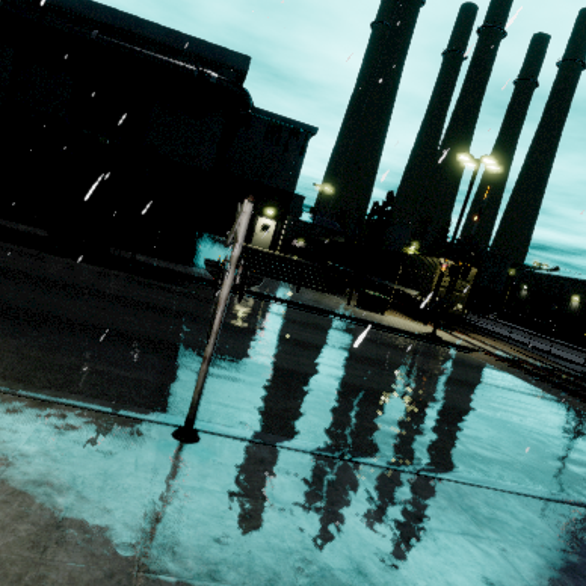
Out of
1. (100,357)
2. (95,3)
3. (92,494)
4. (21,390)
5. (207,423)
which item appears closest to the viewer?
(92,494)

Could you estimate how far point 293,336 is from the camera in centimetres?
1536

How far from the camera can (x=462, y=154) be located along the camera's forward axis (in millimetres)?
27194

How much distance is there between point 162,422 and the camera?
5.80 metres

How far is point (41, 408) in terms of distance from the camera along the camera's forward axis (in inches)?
208

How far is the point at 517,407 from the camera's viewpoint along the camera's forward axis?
571 inches

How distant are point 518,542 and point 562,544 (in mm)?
723

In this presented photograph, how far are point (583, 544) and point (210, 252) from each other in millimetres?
25344

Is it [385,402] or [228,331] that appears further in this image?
[228,331]

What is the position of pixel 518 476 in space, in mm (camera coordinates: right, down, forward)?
(3902, 3208, 8554)

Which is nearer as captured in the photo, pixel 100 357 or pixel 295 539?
pixel 295 539

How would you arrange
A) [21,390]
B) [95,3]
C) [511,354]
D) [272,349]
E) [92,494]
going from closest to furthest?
[92,494]
[21,390]
[272,349]
[95,3]
[511,354]

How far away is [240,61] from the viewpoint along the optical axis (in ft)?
77.3

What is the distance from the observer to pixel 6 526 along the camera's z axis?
3.41 meters

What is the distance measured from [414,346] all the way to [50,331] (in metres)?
15.6

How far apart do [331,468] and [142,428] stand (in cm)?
235

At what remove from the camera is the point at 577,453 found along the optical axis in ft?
36.8

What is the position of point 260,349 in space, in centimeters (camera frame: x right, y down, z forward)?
(-85, 147, 1225)

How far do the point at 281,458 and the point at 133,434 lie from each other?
5.86 ft

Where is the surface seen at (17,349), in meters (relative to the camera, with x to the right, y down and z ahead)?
(-4.40, 0.92, 7.48)

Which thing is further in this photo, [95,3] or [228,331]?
[95,3]

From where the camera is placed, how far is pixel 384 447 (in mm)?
8003

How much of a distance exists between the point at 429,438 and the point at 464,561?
442 cm
